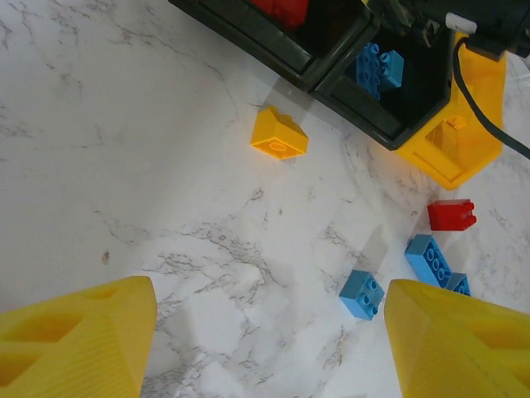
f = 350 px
Prompt: How far does the yellow bin at 460,148 sit to either side of the jaws? No need to be exact.
Response: 22 centimeters to the right, roughly.

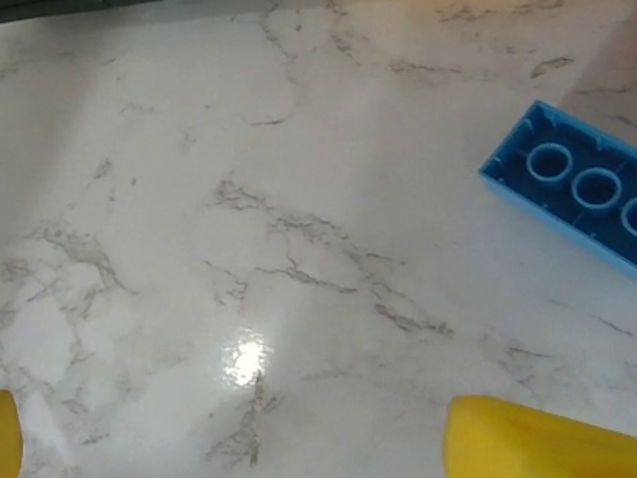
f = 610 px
Prompt: How far does the blue lego sit to either side of the jaws? No need to be exact.
Response: 11 centimeters to the right, roughly.

